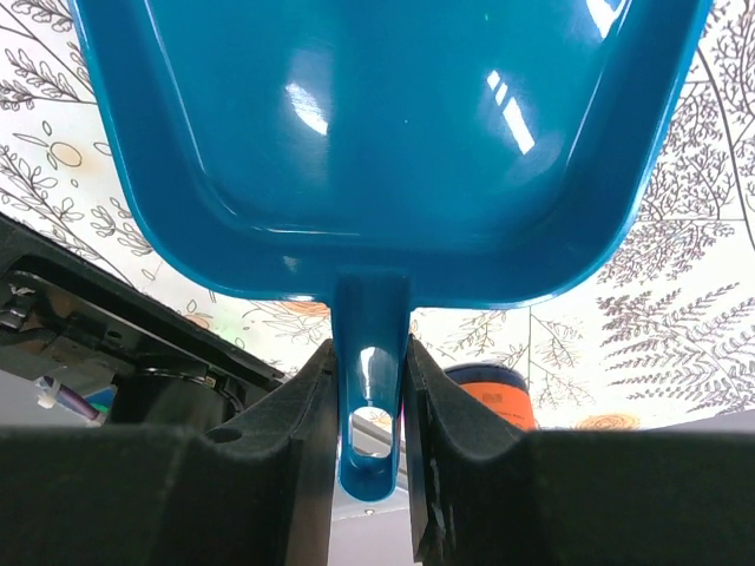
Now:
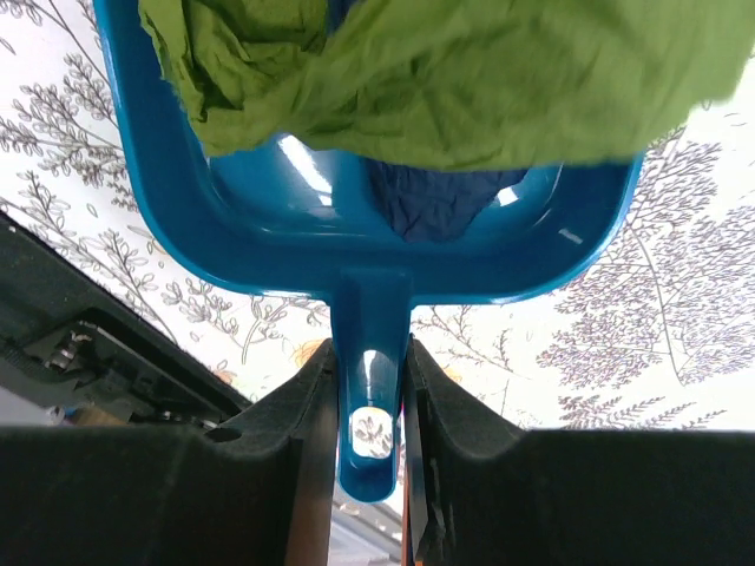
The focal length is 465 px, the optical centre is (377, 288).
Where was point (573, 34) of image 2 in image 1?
out of view
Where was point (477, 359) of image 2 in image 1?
hidden
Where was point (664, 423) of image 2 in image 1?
[739, 320]
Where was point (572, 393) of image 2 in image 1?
[615, 292]
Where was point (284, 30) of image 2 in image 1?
out of view
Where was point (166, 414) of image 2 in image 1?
[151, 370]
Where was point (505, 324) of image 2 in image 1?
hidden
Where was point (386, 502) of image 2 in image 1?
hidden
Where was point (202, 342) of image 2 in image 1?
[159, 280]
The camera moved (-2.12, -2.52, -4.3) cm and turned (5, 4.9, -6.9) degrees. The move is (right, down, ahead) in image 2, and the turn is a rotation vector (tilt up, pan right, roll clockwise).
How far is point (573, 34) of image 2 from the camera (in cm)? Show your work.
In image 1: out of view, so can't triangulate
Depth by eye ≈ 7.5 cm
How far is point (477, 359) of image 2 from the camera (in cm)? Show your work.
In image 1: hidden, so can't triangulate
Depth by eye ≈ 22.5 cm
